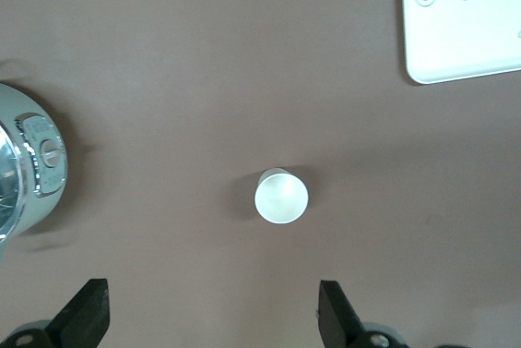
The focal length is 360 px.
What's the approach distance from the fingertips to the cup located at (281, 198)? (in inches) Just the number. 14.2
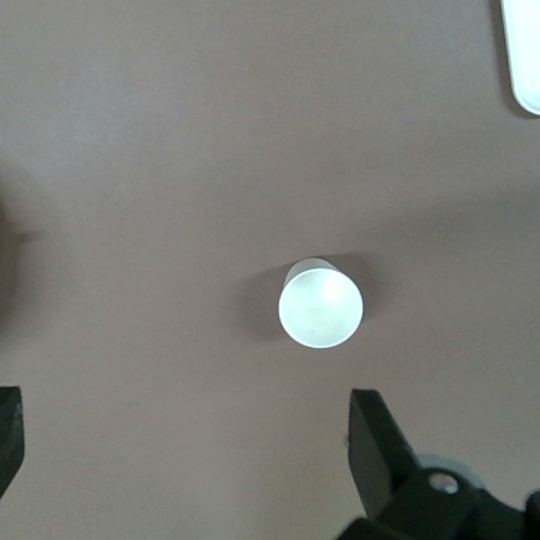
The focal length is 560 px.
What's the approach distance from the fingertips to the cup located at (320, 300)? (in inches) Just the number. 13.7
